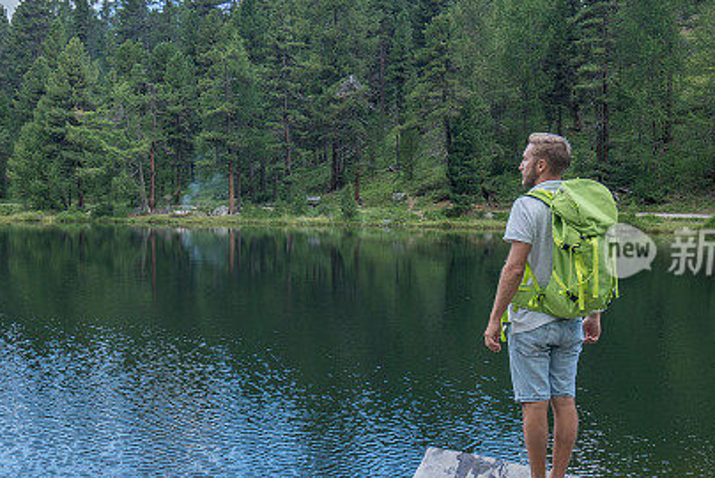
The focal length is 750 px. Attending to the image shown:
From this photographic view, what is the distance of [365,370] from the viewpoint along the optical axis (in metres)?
17.1

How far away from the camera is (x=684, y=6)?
7785cm

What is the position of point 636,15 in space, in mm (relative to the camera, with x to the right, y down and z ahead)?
(23255, -18862, 66309)

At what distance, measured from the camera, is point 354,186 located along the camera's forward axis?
70.3m

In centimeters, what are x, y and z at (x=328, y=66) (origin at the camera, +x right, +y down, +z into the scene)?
(-300, -1666, 7310)

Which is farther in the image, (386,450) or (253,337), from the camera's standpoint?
(253,337)

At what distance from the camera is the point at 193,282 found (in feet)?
104

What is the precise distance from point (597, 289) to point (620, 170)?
5646cm

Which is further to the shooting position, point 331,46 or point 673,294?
point 331,46

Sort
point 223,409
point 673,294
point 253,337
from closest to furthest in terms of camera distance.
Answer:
point 223,409, point 253,337, point 673,294

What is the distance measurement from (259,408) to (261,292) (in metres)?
14.8

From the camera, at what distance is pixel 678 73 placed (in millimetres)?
64153

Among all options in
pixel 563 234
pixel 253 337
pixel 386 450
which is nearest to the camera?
pixel 563 234

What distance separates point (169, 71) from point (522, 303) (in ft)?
232

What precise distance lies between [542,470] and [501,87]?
63.2 m

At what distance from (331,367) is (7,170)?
67403 millimetres

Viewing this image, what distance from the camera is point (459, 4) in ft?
248

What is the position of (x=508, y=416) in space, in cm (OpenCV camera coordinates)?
(261, 312, 1346)

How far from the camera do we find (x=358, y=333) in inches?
844

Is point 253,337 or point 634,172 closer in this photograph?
point 253,337

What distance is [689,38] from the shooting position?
7142 centimetres

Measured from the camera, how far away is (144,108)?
234 ft

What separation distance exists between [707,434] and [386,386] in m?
5.79
